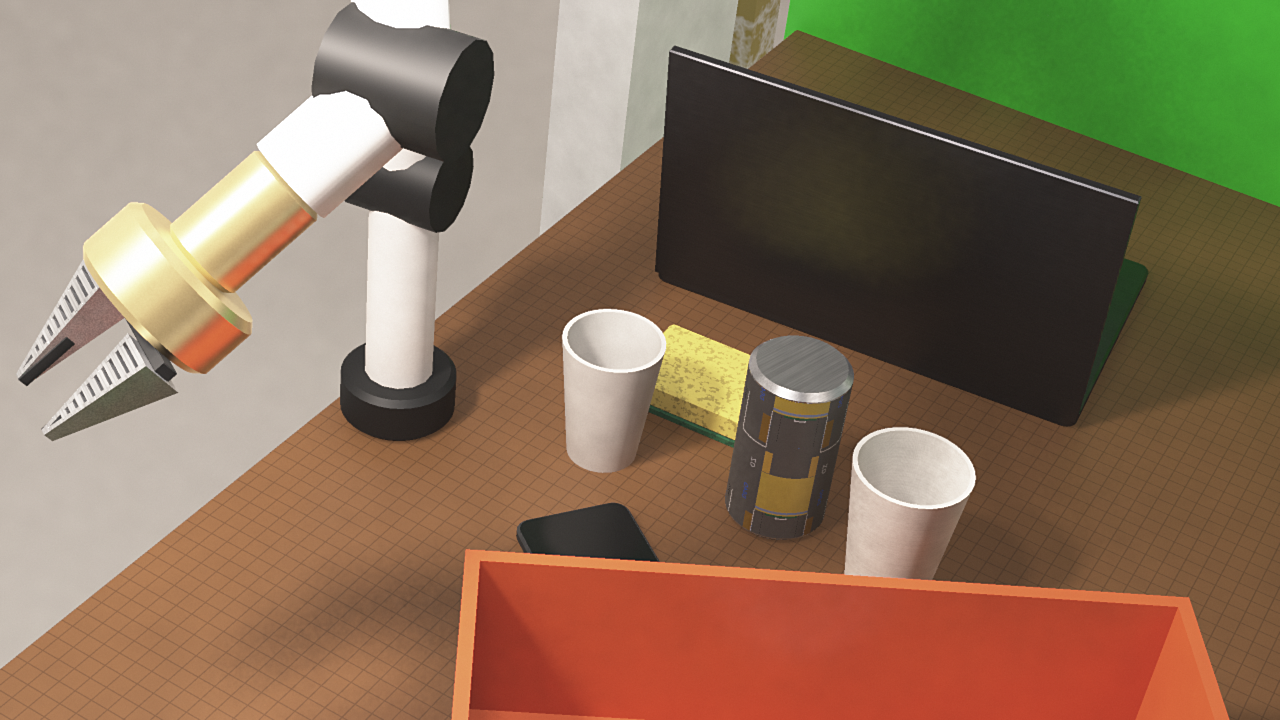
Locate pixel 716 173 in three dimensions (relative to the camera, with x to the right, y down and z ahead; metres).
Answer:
(0.054, -0.132, 1.389)

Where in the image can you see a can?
[788,436]

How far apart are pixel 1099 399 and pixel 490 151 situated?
1.894 metres

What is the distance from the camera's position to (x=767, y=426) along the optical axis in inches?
47.82

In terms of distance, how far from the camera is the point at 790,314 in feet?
4.739

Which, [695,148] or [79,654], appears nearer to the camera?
[79,654]

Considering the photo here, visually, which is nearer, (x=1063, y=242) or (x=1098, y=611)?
(x=1098, y=611)

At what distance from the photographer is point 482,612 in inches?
42.44

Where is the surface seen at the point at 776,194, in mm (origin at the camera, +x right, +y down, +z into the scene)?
(95, -116, 1376)

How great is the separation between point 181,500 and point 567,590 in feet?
4.919

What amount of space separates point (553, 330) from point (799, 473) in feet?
0.879

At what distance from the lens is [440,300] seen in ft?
9.373

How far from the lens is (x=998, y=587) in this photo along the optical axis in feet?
3.543

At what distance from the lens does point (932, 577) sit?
122.5cm

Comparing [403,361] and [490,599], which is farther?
[403,361]

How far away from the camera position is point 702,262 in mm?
1451

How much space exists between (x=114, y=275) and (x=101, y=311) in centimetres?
5.9

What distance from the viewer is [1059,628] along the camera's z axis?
3.581 feet
